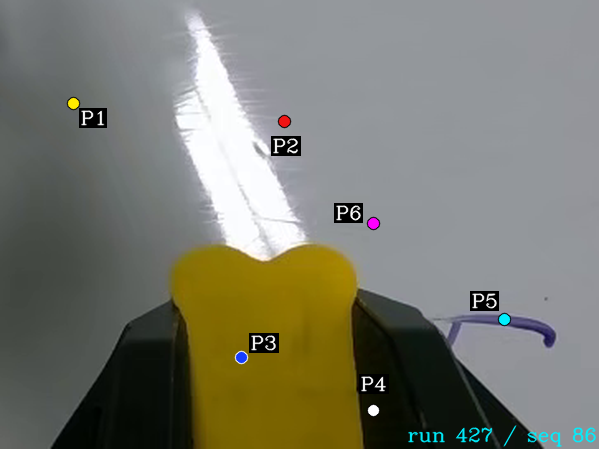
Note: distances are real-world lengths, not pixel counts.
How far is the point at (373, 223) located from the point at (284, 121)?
3.0 cm
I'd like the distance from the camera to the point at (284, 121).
14.6 cm
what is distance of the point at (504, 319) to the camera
13.6 cm
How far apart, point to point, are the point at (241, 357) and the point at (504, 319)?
6.8 cm
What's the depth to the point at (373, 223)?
14.0 cm
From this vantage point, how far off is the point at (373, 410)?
8.2 cm
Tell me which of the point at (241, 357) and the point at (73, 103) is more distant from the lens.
The point at (73, 103)
